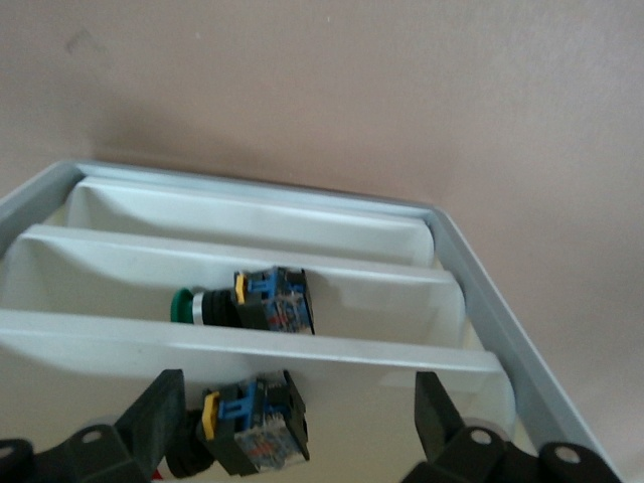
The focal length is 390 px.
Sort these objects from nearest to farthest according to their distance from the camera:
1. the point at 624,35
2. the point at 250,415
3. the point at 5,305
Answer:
1. the point at 250,415
2. the point at 5,305
3. the point at 624,35

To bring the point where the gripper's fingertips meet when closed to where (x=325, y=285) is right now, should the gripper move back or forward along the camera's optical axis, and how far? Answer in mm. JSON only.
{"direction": "forward", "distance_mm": 64}

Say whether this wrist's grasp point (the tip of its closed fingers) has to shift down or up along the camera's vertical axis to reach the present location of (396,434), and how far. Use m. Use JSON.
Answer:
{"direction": "down", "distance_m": 0.039}

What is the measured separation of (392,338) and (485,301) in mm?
65

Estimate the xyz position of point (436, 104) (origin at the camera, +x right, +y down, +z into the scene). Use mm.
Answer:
(75, -96, 264)

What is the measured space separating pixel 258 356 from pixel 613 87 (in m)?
0.29

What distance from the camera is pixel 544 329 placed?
0.39 m

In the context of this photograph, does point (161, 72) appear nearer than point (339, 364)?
No

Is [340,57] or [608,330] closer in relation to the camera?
[340,57]

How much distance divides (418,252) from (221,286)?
0.15m

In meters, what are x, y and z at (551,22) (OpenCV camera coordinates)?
(0.139, -0.137, 0.237)

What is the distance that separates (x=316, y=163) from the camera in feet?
0.94

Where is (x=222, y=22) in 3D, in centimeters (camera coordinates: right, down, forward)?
(-6.2, -13.5, 23.4)

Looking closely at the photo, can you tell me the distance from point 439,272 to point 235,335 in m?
0.13

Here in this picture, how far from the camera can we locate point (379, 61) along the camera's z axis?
248 millimetres

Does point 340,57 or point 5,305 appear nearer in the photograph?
point 5,305

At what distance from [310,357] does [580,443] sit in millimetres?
107

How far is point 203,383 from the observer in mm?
177

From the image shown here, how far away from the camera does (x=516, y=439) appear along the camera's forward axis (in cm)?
17.2

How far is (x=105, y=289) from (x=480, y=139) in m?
0.27

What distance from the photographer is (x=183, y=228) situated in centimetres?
28.2

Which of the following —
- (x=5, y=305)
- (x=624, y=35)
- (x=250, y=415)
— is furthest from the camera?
(x=624, y=35)

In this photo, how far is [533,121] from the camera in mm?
271

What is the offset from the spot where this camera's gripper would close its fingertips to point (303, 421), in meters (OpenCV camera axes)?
(0.000, 0.020, 0.018)

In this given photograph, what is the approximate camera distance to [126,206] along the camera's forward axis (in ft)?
0.89

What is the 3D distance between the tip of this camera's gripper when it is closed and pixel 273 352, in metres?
0.02

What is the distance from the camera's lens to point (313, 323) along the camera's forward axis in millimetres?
224
